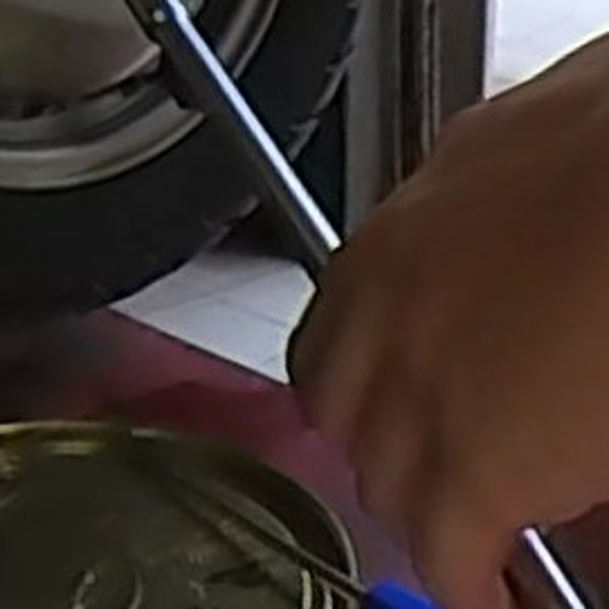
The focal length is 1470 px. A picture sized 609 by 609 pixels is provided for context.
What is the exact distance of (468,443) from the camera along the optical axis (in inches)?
8.43

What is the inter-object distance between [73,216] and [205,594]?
225 mm

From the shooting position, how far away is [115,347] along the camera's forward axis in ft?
2.614

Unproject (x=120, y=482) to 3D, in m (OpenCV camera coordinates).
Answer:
(-0.080, 0.077, 0.640)

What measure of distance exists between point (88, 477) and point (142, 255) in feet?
0.435

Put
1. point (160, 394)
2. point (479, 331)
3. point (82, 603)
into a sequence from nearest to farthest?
point (479, 331) → point (82, 603) → point (160, 394)

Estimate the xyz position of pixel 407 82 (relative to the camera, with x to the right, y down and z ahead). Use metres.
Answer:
(0.128, -0.276, 1.821)

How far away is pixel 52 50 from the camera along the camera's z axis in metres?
0.503

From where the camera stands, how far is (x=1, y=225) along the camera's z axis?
26.86 inches

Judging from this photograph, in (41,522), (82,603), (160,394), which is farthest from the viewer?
(160,394)

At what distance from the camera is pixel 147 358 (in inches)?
31.09

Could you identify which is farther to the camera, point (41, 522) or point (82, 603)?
point (41, 522)

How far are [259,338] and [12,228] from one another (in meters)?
0.454

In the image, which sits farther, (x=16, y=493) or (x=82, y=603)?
(x=16, y=493)

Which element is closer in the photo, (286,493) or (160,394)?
(286,493)

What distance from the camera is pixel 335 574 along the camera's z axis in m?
0.543

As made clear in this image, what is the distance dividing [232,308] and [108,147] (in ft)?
1.421

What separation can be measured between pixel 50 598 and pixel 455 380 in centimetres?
37.9

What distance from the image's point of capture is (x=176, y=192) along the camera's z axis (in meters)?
0.728

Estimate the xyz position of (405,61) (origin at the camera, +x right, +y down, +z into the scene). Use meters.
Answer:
(0.124, -0.298, 1.800)

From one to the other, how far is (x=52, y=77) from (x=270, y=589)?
0.207 m

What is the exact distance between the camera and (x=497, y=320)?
20.5 cm

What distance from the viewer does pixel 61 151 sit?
0.691 metres
